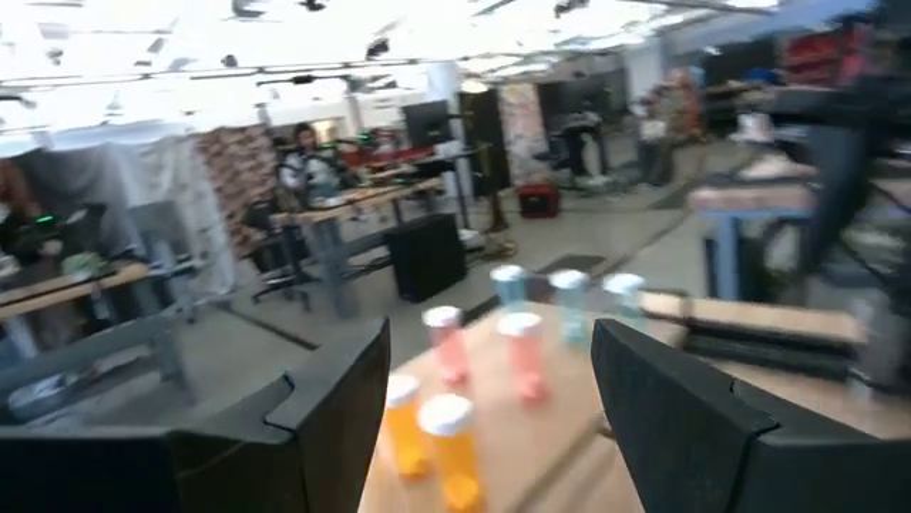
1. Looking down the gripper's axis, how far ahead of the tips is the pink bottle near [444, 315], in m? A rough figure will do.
0.24 m
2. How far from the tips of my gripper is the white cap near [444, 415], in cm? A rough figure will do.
15 cm
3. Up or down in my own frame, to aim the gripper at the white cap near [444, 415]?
Down
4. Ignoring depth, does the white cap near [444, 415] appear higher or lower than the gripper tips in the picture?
Lower
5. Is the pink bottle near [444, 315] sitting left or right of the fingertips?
Left
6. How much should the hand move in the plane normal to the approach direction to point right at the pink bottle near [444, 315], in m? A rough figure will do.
Left by 0.02 m; down by 0.12 m
